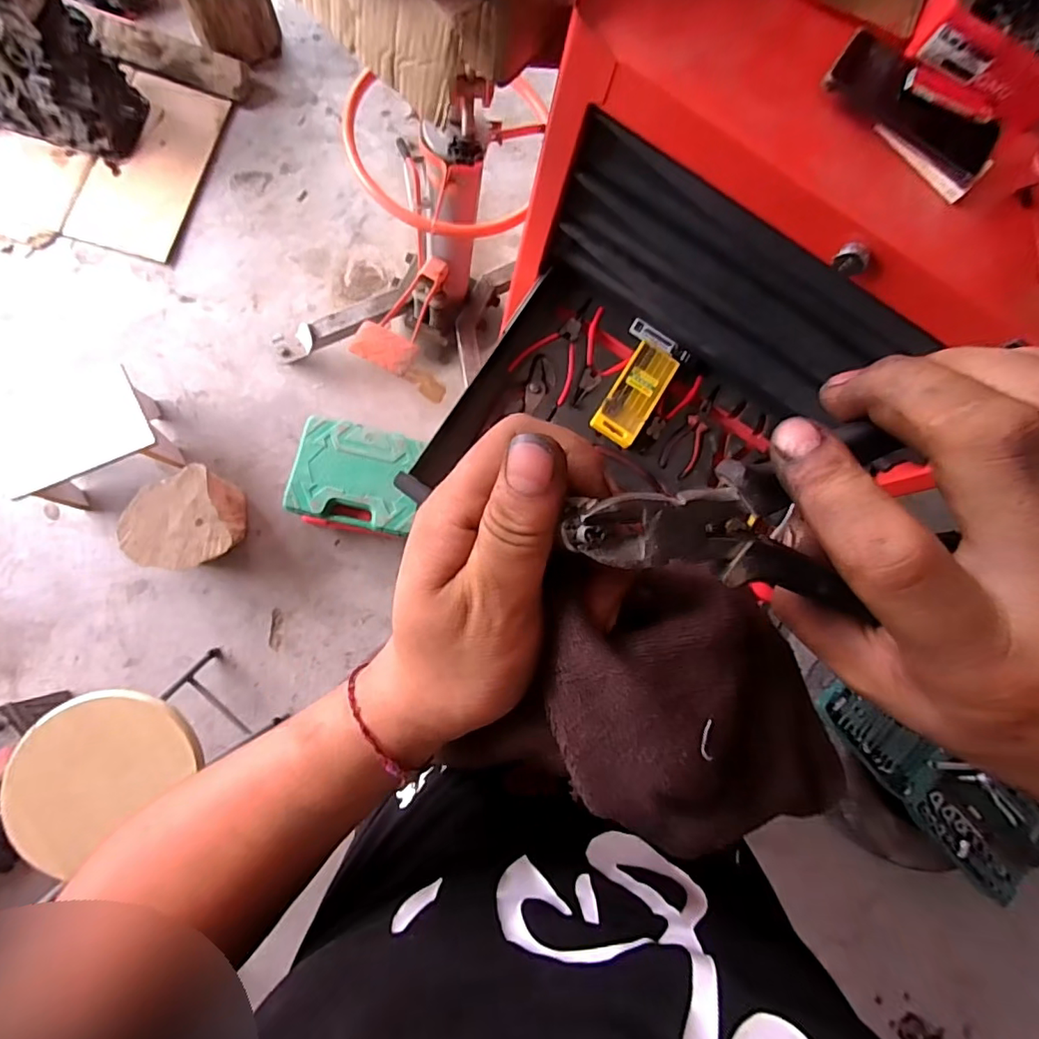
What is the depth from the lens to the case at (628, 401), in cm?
79.1
